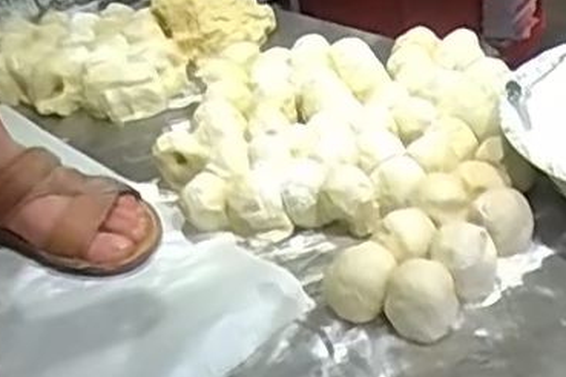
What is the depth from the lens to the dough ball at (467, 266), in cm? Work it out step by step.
Opposite edges: (465, 221), (466, 302)
Real span across the view ~ 6.5 cm
Span in pixels = sqrt((466 - 465)**2 + (302 - 221)**2) = 81 px
Focal length ~ 860 px
Distance from the camera = focal length * real span / span in pixels = 860 * 6.5 / 81 = 69.0 cm
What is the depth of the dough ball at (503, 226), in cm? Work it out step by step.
Opposite edges: (503, 186), (503, 256)
Real span across the view ~ 5.8 cm
Span in pixels = 256 - 186 = 70 px
Distance from the camera = focal length * real span / span in pixels = 860 * 5.8 / 70 = 71.3 cm
